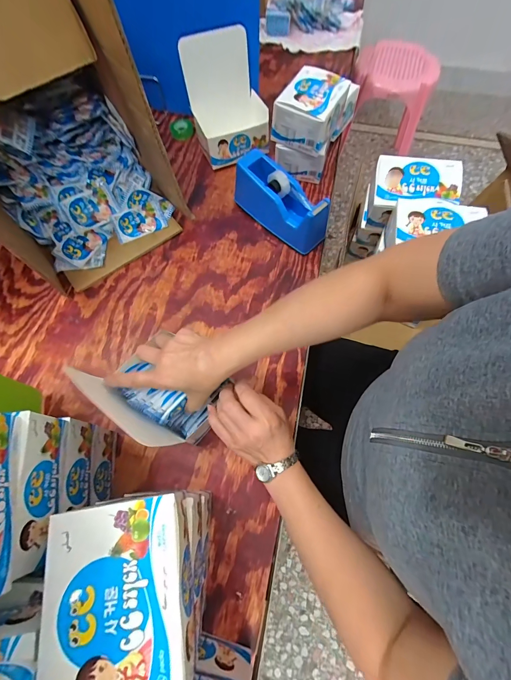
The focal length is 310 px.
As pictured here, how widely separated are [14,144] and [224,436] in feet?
1.933

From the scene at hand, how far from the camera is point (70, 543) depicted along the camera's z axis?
0.251m

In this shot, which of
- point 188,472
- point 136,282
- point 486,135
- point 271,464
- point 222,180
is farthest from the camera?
point 486,135

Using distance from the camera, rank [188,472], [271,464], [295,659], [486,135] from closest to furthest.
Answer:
[271,464] < [188,472] < [295,659] < [486,135]

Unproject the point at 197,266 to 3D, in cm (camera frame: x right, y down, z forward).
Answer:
(-11.8, -14.9, 62.5)

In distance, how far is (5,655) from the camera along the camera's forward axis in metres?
0.232

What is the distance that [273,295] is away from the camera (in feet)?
1.920

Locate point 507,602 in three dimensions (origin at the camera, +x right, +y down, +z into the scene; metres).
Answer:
(0.132, 0.138, 0.162)

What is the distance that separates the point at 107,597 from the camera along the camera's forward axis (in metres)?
0.237

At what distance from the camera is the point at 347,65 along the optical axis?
1012mm

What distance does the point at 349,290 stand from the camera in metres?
0.316

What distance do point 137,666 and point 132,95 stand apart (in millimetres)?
643

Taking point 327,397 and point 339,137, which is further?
point 339,137

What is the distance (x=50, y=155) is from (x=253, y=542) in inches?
30.68

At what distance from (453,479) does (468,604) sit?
6.5 centimetres

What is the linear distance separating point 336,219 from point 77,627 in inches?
62.85

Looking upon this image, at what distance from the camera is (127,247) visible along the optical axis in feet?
2.125

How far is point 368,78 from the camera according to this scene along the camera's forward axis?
122.5cm

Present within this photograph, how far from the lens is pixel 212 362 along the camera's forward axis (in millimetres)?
361

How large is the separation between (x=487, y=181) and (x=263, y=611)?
2039mm

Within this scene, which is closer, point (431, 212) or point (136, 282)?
point (431, 212)

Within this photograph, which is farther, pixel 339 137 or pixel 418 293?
pixel 339 137

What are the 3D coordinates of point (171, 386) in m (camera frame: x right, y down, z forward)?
(-0.104, 0.058, 0.383)
